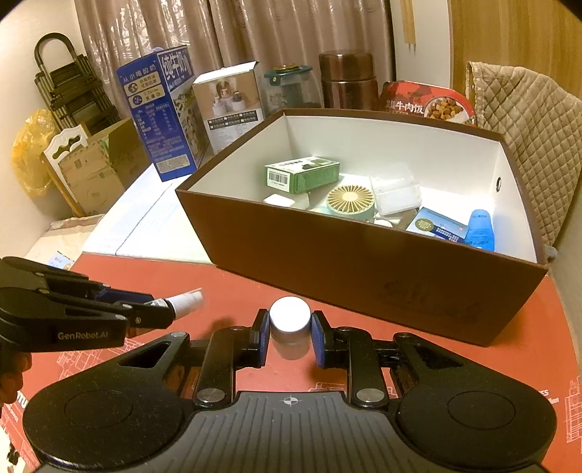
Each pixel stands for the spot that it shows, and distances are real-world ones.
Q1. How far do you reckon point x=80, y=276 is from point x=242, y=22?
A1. Around 145.7 cm

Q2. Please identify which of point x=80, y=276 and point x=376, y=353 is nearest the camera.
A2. Point x=376, y=353

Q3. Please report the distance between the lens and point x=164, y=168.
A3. Around 52.5 cm

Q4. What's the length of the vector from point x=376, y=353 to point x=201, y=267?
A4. Around 31.1 cm

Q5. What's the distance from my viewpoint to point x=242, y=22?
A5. Around 100.3 cm

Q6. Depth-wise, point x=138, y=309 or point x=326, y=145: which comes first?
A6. Point x=138, y=309

